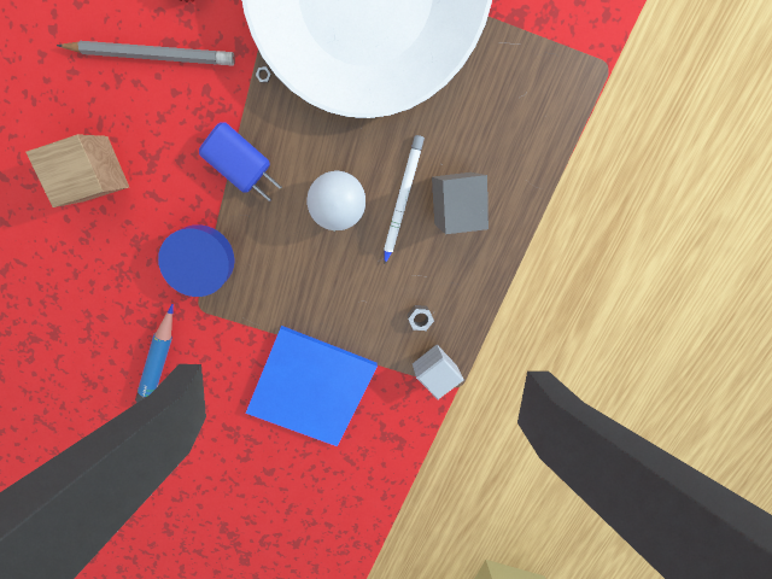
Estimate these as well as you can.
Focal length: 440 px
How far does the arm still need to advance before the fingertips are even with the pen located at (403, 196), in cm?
Around 23.5 centimeters forward.
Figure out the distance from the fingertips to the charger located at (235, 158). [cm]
Close to 25.0 centimeters.
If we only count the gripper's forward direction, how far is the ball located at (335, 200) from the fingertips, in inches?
About 7.9 inches.
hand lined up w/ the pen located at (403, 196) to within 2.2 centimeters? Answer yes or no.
No
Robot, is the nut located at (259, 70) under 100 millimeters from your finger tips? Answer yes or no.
No
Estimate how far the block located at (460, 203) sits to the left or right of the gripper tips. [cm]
7.9 centimeters to the right.
